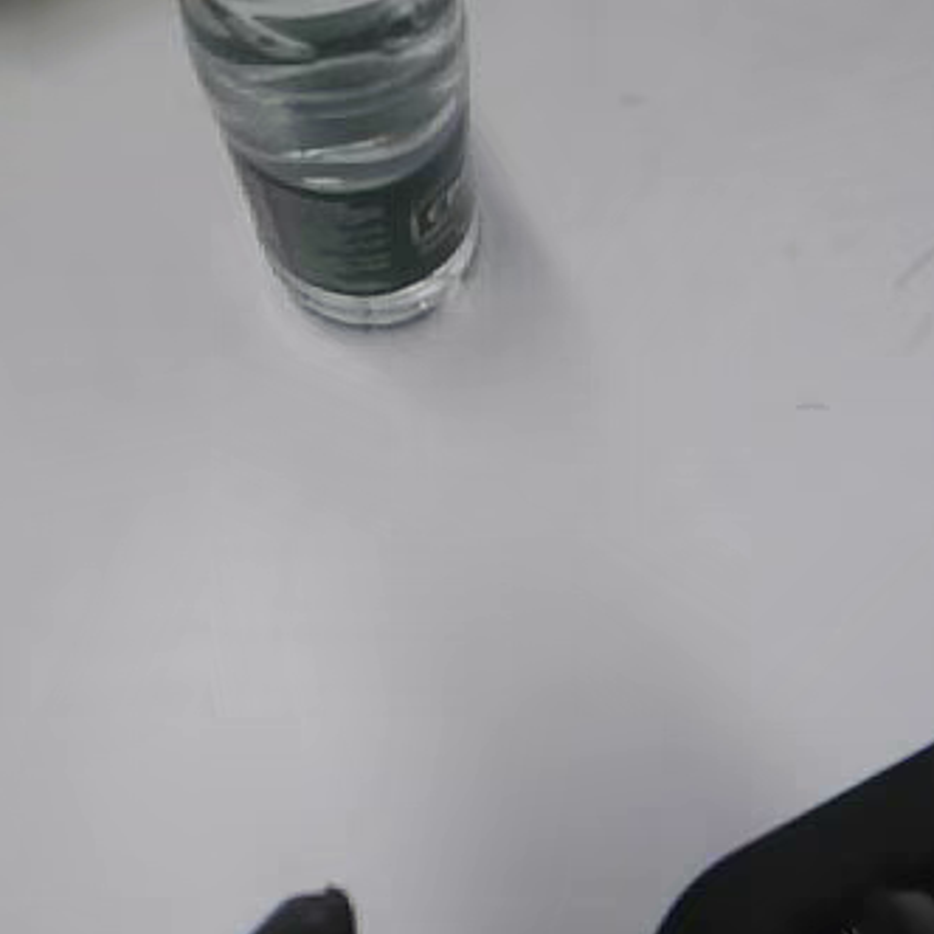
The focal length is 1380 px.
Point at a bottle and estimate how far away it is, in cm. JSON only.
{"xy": [336, 94], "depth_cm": 28.3}
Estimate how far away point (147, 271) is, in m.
0.388
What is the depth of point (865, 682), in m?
0.369
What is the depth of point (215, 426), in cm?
37.8
